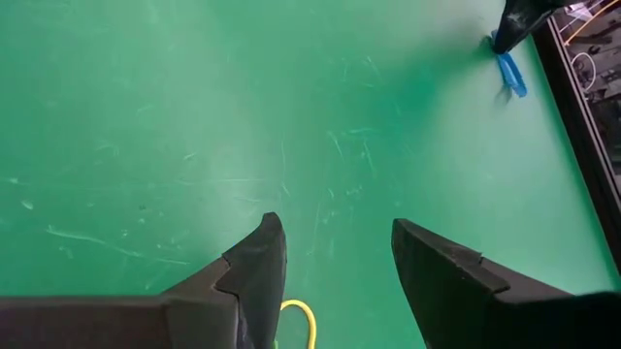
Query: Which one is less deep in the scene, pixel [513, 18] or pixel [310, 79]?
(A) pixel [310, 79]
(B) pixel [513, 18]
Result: (A)
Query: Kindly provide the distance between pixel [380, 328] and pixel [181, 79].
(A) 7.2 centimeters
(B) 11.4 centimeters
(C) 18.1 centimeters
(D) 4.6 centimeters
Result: (C)
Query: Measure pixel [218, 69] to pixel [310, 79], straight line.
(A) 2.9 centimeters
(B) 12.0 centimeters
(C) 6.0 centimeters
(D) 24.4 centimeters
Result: (C)
